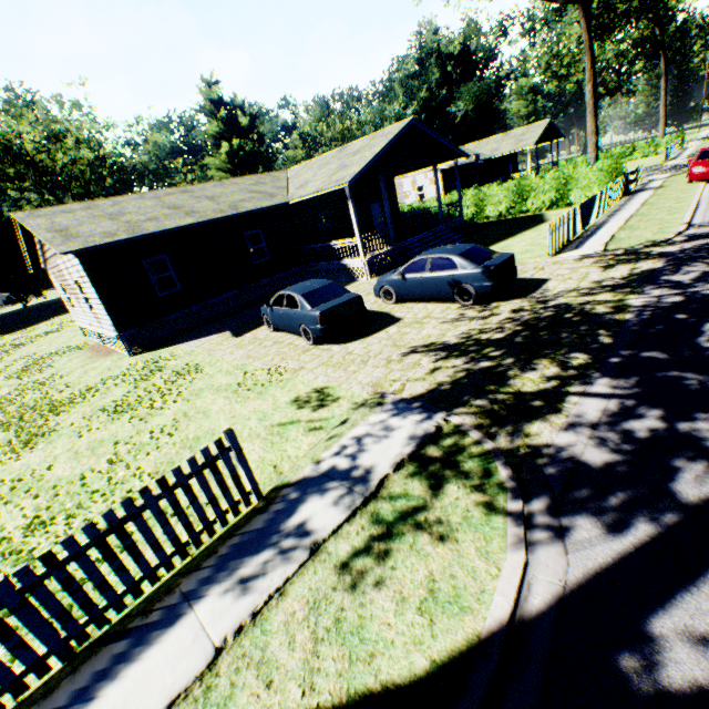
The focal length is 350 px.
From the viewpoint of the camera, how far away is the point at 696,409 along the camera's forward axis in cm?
491

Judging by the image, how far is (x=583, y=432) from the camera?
16.5 ft

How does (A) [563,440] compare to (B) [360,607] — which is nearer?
(B) [360,607]

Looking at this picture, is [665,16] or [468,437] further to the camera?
[665,16]

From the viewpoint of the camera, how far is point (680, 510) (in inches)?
146

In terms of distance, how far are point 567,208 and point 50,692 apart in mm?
28687

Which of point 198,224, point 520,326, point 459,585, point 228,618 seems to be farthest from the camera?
point 198,224

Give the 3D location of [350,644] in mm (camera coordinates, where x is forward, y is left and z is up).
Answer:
(3242, 35, -2649)

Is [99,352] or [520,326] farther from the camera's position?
[99,352]

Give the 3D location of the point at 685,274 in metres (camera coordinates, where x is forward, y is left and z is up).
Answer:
(9.10, -8.49, 2.06)

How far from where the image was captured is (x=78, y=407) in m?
11.0

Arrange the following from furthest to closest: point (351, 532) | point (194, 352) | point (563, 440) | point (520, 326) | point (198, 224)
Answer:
point (198, 224), point (194, 352), point (520, 326), point (563, 440), point (351, 532)

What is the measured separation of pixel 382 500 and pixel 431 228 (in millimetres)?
20750

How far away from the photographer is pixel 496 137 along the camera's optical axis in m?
43.6

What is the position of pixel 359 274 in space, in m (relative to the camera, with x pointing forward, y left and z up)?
(19.70, -0.28, 4.46)

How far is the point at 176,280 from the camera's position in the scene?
16.0 metres

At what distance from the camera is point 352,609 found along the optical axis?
138 inches

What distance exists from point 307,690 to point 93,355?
62.3 feet

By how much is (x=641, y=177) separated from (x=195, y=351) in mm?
34940

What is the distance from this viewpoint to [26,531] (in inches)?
235

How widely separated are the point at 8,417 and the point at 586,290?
1824 centimetres

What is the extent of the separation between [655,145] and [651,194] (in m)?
33.1

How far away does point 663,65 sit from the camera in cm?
4041
